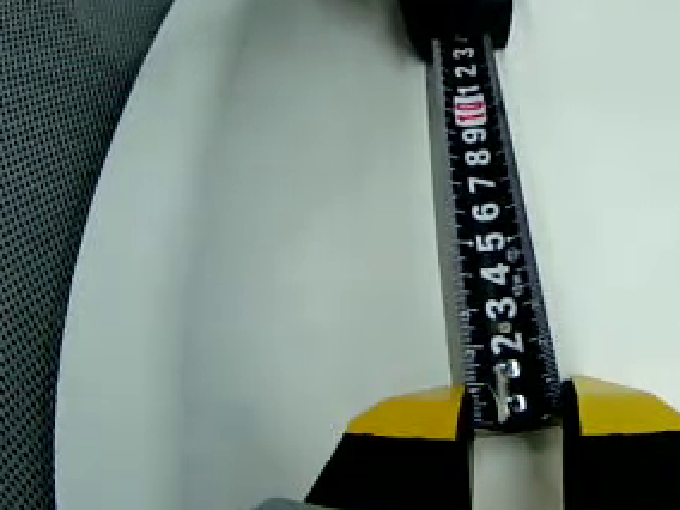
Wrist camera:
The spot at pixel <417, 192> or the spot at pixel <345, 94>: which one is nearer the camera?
the spot at pixel <417, 192>
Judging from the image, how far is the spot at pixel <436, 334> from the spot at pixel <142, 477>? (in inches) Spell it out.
five inches
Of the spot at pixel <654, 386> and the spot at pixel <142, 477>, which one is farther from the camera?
the spot at pixel <142, 477>
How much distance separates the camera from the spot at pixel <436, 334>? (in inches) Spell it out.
six inches
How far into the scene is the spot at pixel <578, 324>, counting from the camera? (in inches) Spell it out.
five inches
